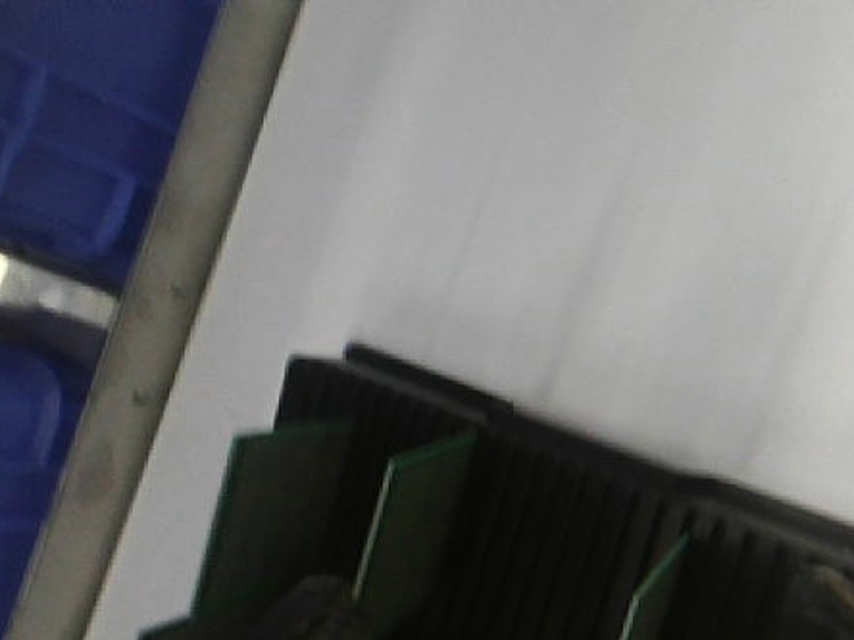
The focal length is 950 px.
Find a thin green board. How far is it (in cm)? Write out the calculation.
Position in the image: (422, 485)
Opposite edges: (379, 634), (434, 442)
Span in pixels = sqrt((434 - 379)^2 + (634 - 442)^2) = 200 px
Physical span: about 5.6 cm
Distance = focal length * physical span / span in pixels = 950 * 5.6 / 200 = 26.6 cm
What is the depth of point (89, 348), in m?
0.422
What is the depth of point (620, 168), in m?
0.332
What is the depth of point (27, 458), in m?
0.409
